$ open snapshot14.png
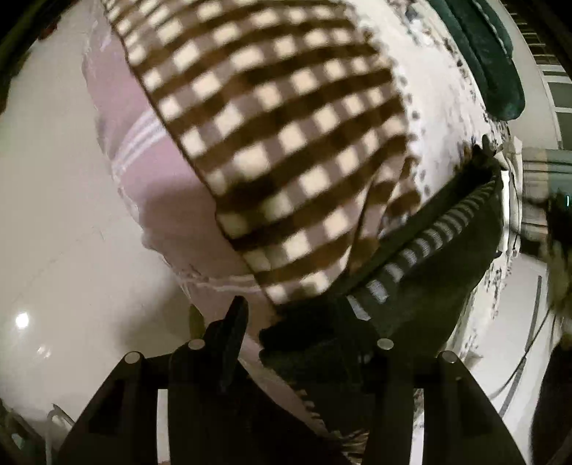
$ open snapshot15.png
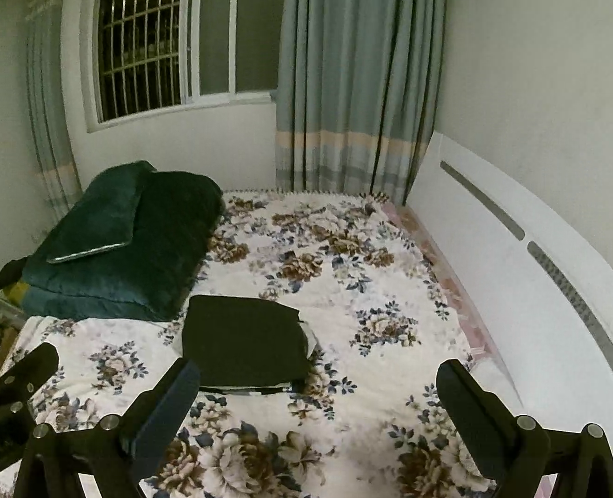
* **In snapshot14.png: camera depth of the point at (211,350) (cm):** 7.3
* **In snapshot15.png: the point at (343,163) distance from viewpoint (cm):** 170.7
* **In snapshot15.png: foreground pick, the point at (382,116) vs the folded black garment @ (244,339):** folded black garment @ (244,339)
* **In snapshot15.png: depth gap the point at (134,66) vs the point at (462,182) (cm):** 31.4
